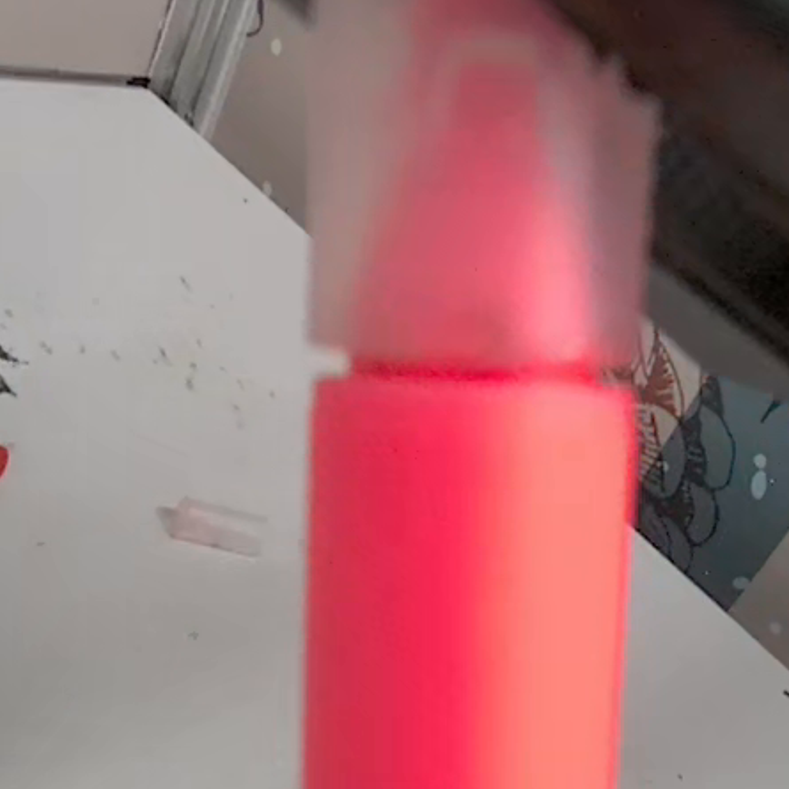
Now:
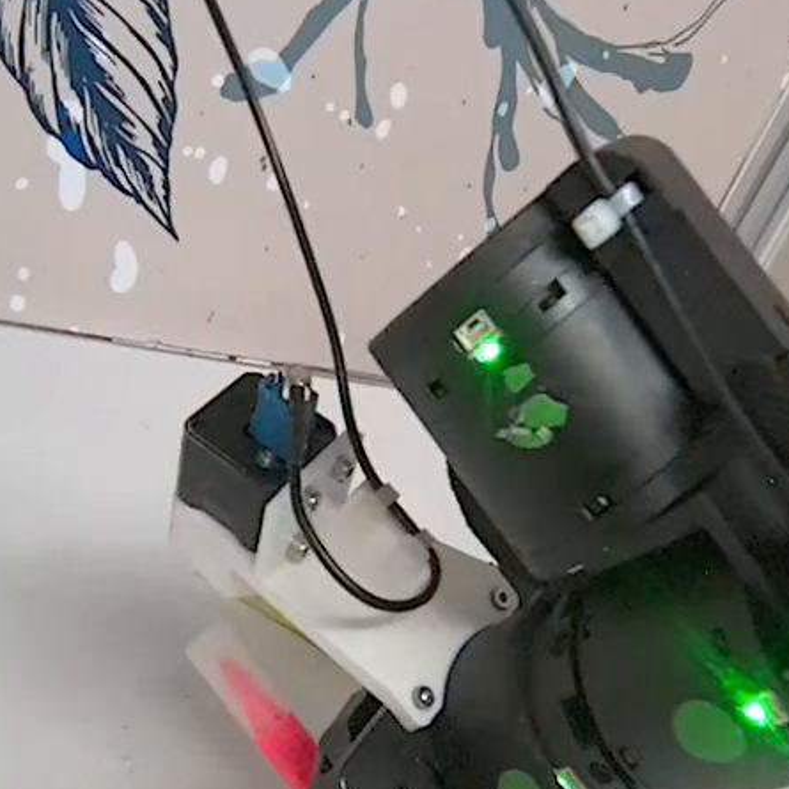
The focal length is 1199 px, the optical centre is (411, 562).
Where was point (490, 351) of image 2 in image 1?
moved
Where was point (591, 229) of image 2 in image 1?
moved
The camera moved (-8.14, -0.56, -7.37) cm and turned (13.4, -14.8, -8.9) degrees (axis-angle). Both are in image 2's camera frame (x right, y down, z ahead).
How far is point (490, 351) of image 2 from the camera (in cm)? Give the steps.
Match in image 1: it moved, so can't triangulate
Estimated depth ≈ 22.8 cm
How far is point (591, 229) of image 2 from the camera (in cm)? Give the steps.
Match in image 1: it moved, so can't triangulate
Estimated depth ≈ 22.2 cm
